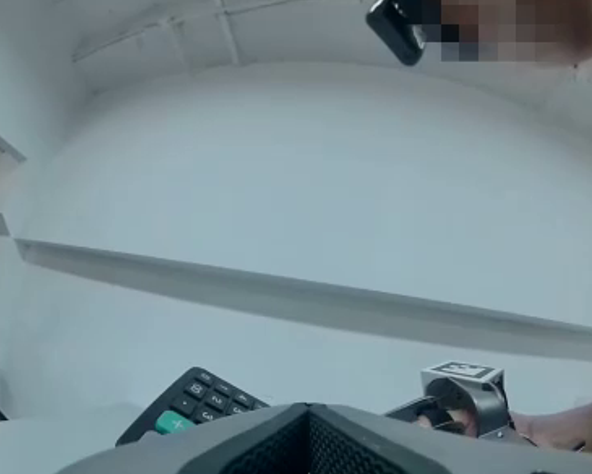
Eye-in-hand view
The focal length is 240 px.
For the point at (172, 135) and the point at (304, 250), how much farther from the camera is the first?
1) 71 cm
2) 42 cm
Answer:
2) 42 cm
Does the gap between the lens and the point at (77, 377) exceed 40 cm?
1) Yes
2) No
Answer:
1) Yes
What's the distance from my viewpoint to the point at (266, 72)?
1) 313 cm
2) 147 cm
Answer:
2) 147 cm
